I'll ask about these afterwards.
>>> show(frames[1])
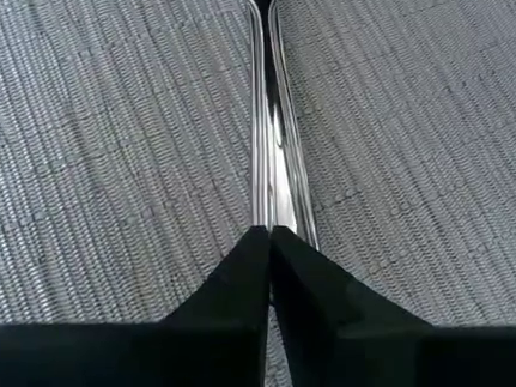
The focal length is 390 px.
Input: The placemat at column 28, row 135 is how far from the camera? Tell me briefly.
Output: Somewhere near 0.111m.
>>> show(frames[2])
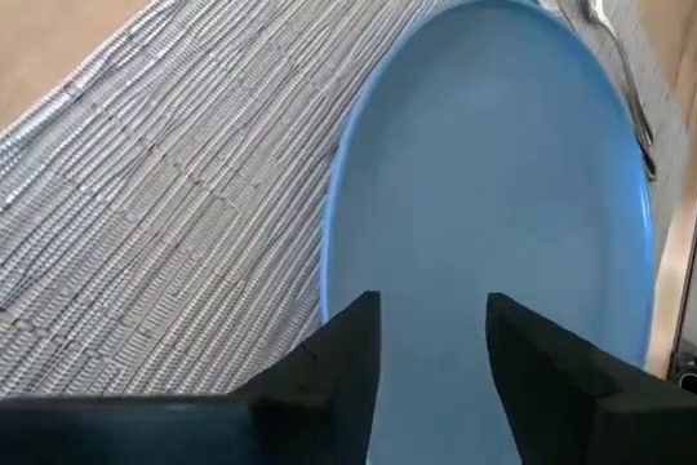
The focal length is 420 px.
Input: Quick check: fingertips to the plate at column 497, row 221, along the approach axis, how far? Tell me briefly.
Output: Close to 0.112m.
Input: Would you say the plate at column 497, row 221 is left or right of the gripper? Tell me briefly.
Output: Right!
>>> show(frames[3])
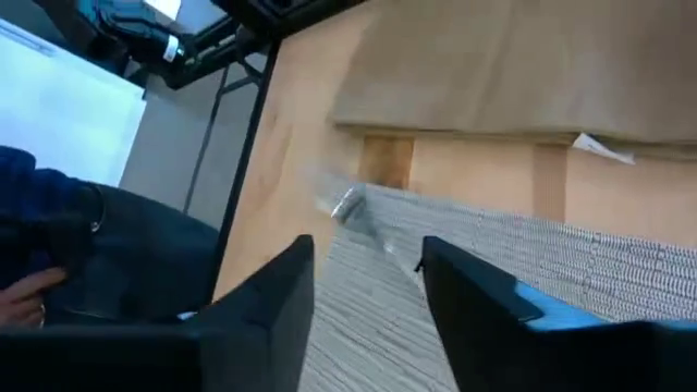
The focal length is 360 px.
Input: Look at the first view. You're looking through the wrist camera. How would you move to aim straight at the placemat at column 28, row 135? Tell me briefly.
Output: Just 0.070m to the left and 0.028m up.
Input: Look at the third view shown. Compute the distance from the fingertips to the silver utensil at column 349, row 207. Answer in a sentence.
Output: The gap is 0.156m.
